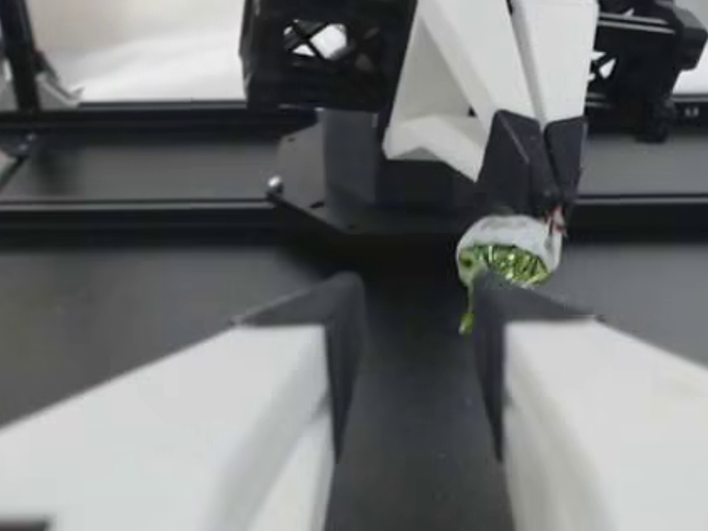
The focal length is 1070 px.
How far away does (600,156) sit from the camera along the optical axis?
0.791m

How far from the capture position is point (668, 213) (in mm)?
689

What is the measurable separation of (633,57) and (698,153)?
49.5 cm

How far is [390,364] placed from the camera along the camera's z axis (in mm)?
569

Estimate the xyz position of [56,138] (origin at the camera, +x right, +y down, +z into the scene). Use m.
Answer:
(-0.233, -0.099, 0.850)

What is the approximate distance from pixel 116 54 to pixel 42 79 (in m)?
0.074

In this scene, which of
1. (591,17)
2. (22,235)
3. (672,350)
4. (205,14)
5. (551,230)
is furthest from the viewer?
(205,14)

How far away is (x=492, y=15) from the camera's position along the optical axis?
0.889 ft

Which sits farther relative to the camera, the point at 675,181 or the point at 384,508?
the point at 675,181

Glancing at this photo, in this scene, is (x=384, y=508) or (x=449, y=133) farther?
(x=384, y=508)

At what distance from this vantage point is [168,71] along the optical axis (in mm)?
933

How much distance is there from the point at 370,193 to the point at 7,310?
0.228 meters

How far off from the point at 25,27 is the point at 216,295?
0.351m

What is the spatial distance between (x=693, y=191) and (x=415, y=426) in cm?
28.7

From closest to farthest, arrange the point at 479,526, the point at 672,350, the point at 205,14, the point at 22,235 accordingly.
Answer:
the point at 479,526
the point at 672,350
the point at 22,235
the point at 205,14

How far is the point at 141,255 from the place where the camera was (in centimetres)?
68.2

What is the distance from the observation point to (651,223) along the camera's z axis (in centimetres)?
69.3

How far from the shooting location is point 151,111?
85.8 centimetres

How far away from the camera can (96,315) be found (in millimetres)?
622

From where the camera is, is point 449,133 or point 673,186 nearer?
point 449,133

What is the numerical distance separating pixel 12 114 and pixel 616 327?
525 mm

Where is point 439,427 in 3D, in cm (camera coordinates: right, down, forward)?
(4.2, 8.0, 52.2)

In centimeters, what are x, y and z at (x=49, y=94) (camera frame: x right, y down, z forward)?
(-24.8, -13.9, 88.6)
